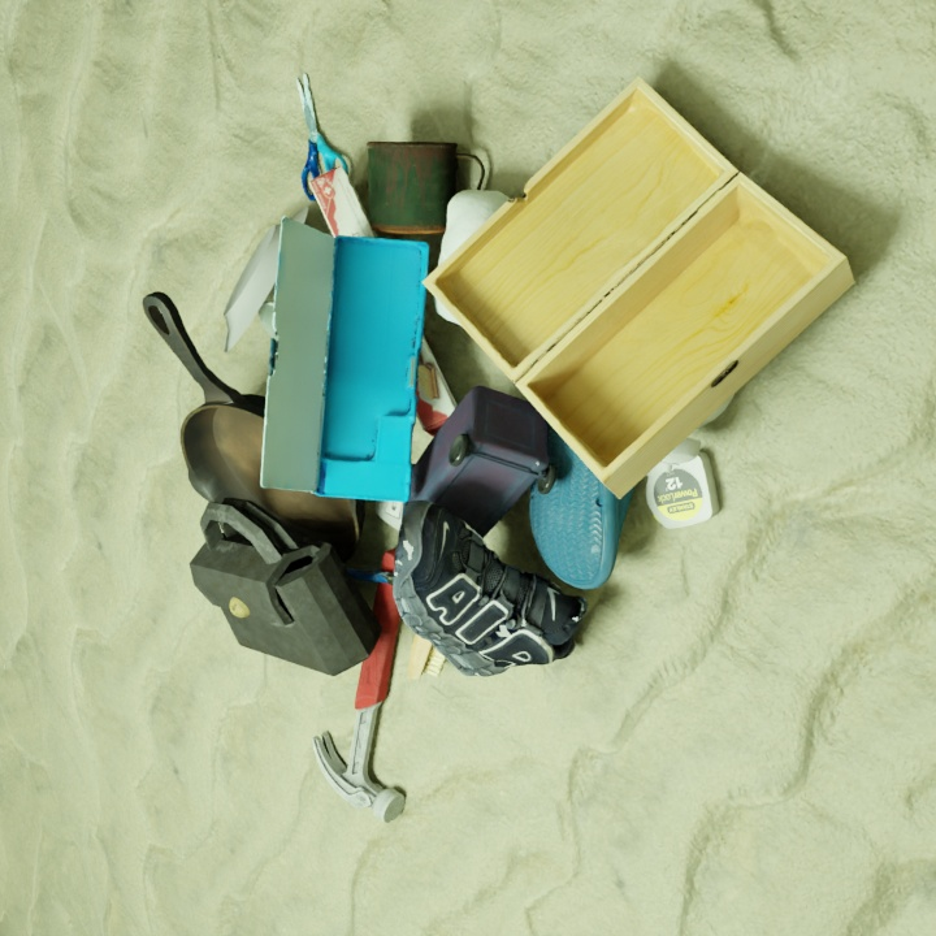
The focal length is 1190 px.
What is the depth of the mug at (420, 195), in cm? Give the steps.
Opposite edges: (366, 184), (486, 184)
Actual size parallel to the image plane ≈ 11.4 cm
Size in pixels = 486 - 366 = 120 px
Distance from the camera = focal length × actual size / size in pixels = 1190 × 11.4 / 120 = 113.0 cm
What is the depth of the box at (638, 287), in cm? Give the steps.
Opposite edges: (526, 399), (753, 180)
Actual size parallel to the image plane ≈ 25.4 cm
Size in pixels = √((753 - 526)² + (399 - 180)²) = 315 px
Distance from the camera = focal length × actual size / size in pixels = 1190 × 25.4 / 315 = 96.0 cm
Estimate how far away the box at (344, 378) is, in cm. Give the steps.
Opposite edges: (353, 237), (334, 497)
Actual size parallel to the image plane ≈ 24.0 cm
Size in pixels = √((353 - 334)² + (497 - 237)²) = 261 px
Distance from the camera = focal length × actual size / size in pixels = 1190 × 24.0 / 261 = 109.4 cm
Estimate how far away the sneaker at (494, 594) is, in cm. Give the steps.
Opposite edges: (398, 537), (572, 651)
Actual size parallel to the image plane ≈ 19.2 cm
Size in pixels = √((572 - 398)² + (651 - 537)²) = 208 px
Distance from the camera = focal length × actual size / size in pixels = 1190 × 19.2 / 208 = 109.8 cm
